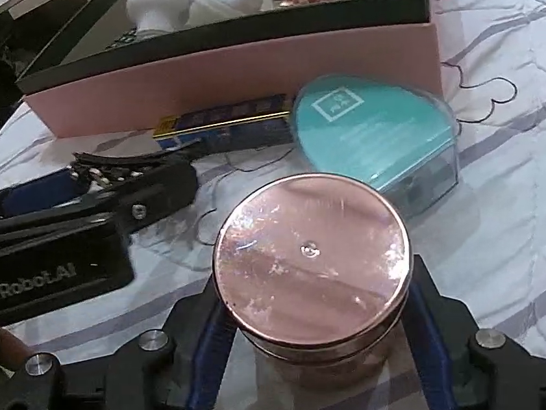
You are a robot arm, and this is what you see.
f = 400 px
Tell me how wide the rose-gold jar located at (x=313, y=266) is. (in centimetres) around 4.8 cm
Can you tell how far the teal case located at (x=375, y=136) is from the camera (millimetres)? around 139 mm
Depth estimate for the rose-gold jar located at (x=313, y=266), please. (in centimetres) around 9.2 cm
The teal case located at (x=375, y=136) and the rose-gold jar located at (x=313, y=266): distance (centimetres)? around 6.1 cm
